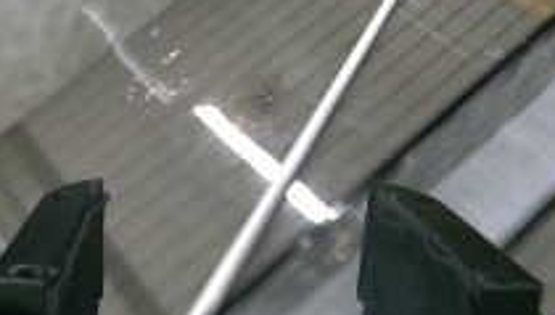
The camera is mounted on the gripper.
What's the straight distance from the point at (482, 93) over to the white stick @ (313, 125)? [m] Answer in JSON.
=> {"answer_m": 0.09}
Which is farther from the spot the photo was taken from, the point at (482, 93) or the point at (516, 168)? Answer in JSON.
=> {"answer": "point at (516, 168)"}
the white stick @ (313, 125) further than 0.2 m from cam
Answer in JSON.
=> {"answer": true}
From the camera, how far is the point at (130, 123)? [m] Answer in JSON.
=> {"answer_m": 0.26}
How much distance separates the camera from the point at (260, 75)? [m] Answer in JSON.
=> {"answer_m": 0.26}
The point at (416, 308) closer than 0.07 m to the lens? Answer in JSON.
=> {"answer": false}
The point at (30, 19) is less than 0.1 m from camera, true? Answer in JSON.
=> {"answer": false}
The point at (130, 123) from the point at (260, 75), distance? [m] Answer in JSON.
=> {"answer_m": 0.06}
